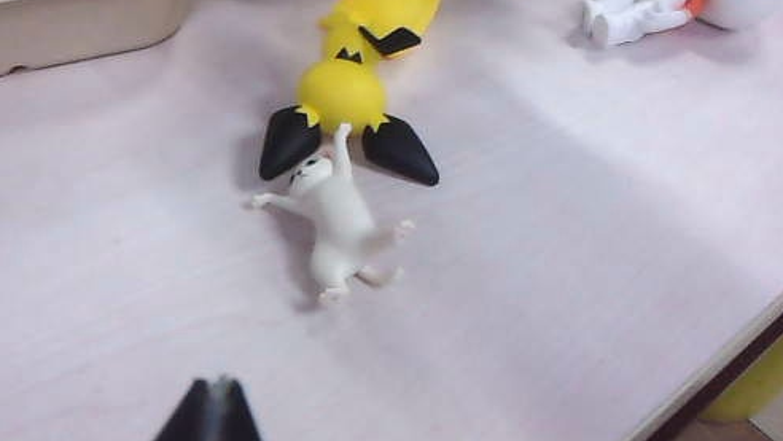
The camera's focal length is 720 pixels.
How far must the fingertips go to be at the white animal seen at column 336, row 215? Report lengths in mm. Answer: 134mm.
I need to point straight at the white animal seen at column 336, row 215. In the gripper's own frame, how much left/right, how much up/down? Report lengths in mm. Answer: Right 23mm; down 59mm.
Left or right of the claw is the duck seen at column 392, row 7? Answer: Right.
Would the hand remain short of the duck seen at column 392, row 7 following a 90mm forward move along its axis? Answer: Yes.
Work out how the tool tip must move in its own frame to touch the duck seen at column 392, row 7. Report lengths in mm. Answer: Right 47mm; down 20mm; forward 203mm.
